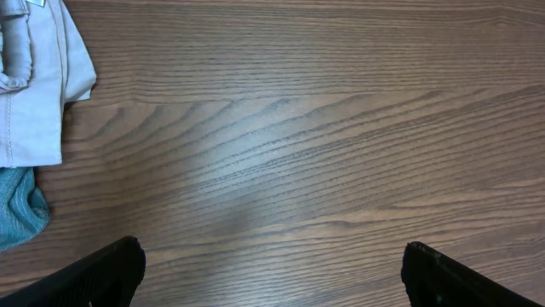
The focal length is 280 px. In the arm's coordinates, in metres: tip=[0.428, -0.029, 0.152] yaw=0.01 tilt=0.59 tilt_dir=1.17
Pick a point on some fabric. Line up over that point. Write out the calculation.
Fabric: pixel (63, 77)
Going straight down, the gripper lands at: (226, 204)
Gap right in the picture ≈ -0.122 m
Gap up in the picture ≈ 0.096 m
Picture right, in the arm's axes = (cos(yaw), sin(yaw)) = (cos(0.01), sin(0.01)) = (1.000, 0.010)
Picture up, in the arm's axes = (-sin(yaw), cos(yaw)) = (-0.010, 1.000)
Move = gap right × picture right + gap up × picture up = -0.122 × (1.000, 0.010) + 0.096 × (-0.010, 1.000) = (-0.123, 0.095) m
Target = tip + move = (0.428, -0.029) + (-0.123, 0.095) = (0.305, 0.066) m
Distance to move = √((-0.123)² + 0.095²) = 0.155 m
Lined up before moving (within 0.02 m)? 0.155 ≥ 0.02, so no
